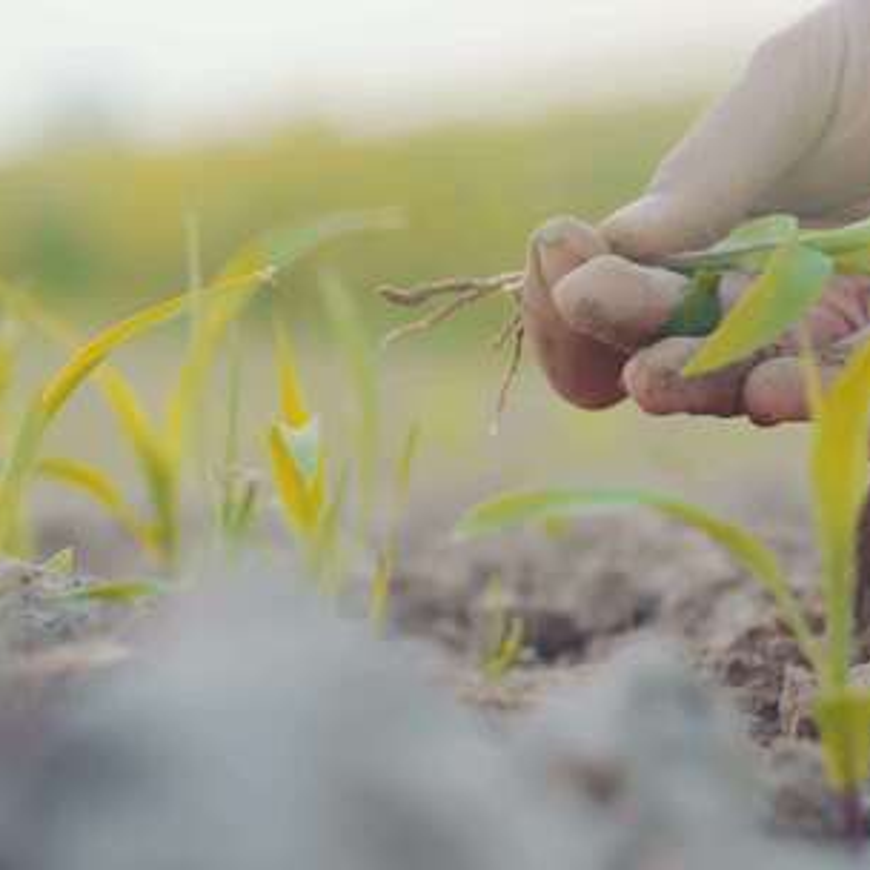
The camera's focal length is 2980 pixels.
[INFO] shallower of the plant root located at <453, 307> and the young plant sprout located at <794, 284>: young plant sprout
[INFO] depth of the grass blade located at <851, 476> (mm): 457
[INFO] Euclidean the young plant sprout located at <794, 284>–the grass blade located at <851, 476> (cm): 6
